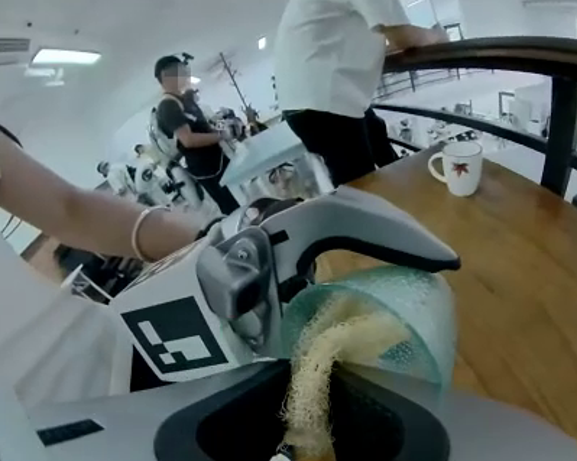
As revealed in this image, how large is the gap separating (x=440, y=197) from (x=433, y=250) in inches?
15.48

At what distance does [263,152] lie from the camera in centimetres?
135.5

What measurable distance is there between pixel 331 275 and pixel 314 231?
0.928ft

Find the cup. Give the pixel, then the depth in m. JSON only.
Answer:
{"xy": [414, 312], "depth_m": 0.089}

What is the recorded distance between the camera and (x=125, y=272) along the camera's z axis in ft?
9.281

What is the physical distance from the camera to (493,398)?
13.1cm

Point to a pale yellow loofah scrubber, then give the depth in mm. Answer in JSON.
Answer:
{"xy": [311, 379], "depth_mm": 83}

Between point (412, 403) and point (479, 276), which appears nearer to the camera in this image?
point (412, 403)

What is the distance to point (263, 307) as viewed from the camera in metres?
0.130

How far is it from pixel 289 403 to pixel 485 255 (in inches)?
13.89

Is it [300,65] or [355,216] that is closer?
[355,216]

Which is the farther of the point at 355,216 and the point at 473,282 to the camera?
the point at 473,282

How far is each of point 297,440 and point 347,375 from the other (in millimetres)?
42

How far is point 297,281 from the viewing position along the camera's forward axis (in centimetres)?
12.6

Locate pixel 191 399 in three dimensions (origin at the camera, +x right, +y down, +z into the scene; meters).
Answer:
(-0.035, 0.057, 0.060)

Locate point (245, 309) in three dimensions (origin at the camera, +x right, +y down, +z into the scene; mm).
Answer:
(-24, 42, 112)

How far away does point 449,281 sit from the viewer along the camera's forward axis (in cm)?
26.1

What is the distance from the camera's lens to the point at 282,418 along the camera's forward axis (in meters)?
0.080

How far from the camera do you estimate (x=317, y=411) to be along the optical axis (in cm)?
7.7
